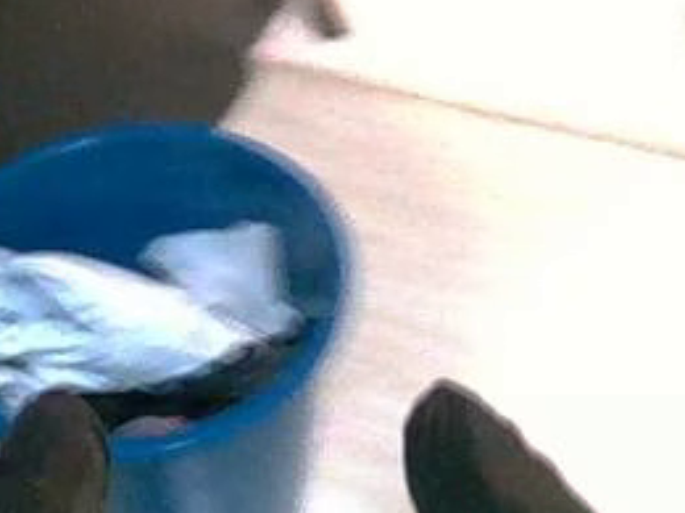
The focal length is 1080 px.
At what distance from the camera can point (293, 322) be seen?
2.603ft

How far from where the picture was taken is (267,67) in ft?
4.095

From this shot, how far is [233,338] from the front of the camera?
736 millimetres

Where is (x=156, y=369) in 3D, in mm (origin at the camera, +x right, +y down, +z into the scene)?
(-123, 75, 704)

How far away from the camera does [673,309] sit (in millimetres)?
1030

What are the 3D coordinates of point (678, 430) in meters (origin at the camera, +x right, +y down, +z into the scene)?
(0.278, 0.146, 0.947)

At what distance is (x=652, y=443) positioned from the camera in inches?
36.89

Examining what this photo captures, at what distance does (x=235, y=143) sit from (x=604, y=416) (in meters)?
0.407

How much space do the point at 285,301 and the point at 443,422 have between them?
72.2cm

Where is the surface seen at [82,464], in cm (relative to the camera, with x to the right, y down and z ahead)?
(-2.1, 1.7, 8.7)

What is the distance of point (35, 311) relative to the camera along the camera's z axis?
2.259ft

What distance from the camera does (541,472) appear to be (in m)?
0.093

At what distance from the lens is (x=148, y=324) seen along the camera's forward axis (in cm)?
70.0

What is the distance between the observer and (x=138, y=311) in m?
0.704
